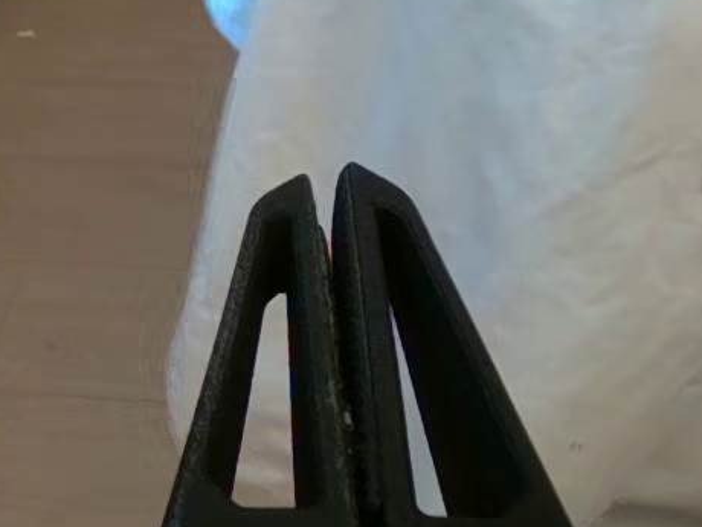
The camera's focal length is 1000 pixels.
How far does point (130, 425) lie from the point of view of this shot in cm? Tell me briefly. -> 96.4 centimetres or so.
the depth at point (162, 75) in cm? Answer in a sentence. -> The depth is 140.7 centimetres.
What's the distance to point (66, 358) from the camera position in cm? Tell me briefly. -> Maybe 102.4 centimetres.
Distance of point (602, 400) from camera < 40 centimetres? -> Yep
dist point (130, 425) to point (66, 358) in cm? Tell me briefly. -> ~11.9 centimetres
